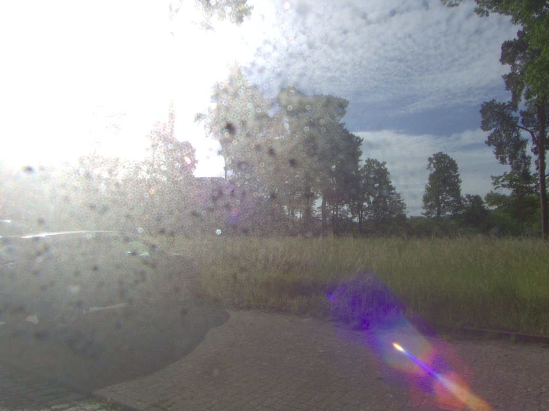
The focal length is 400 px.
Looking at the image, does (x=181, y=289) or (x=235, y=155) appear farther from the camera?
(x=235, y=155)

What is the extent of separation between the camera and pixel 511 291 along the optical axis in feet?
21.6

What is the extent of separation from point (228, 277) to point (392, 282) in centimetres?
392

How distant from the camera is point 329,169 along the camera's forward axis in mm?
60628

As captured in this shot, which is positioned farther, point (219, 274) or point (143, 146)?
point (143, 146)

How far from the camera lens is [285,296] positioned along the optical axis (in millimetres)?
8131

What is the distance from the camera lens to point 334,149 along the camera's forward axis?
5716 centimetres

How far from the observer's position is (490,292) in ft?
21.4

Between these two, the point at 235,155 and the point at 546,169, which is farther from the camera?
the point at 235,155

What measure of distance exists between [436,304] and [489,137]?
41.1 meters

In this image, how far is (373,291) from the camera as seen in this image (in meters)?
7.45

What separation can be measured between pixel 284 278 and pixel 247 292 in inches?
34.9

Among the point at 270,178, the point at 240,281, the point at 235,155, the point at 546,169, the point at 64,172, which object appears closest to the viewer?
the point at 240,281

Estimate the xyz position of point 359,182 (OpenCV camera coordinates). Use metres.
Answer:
(11.04, -2.85, 52.17)

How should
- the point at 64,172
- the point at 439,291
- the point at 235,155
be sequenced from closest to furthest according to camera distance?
the point at 439,291, the point at 235,155, the point at 64,172

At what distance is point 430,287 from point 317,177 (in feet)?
166

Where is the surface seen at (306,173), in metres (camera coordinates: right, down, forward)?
(4.06, -3.90, 50.72)

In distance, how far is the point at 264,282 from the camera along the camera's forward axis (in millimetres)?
8877

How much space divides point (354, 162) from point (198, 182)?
2829 cm

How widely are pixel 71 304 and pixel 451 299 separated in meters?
6.47

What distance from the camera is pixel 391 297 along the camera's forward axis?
284 inches

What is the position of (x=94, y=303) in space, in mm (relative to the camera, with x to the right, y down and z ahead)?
(-3056, 1599, 6755)

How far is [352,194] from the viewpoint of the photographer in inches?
1994
